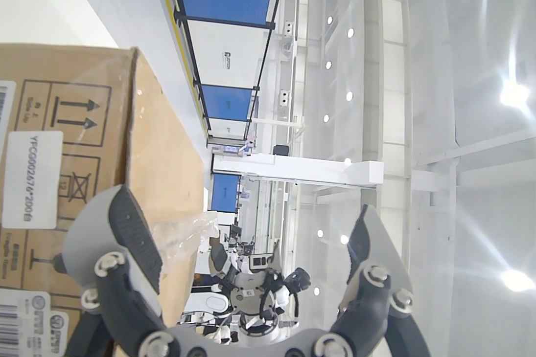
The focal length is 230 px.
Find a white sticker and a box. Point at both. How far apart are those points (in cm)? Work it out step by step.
White sticker: at (33, 154), depth ≈ 11.4 cm
Box: at (65, 102), depth ≈ 11.7 cm
Gap across the image ≈ 3.1 cm
Depth gap = 11.7 - 11.4 = 0.3 cm
Total distance = √(gap across the image² + depth gap²) = √(3.1² + 0.3²) = 3.1 cm
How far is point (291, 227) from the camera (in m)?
7.010
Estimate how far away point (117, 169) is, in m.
0.119
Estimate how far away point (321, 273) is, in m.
6.578
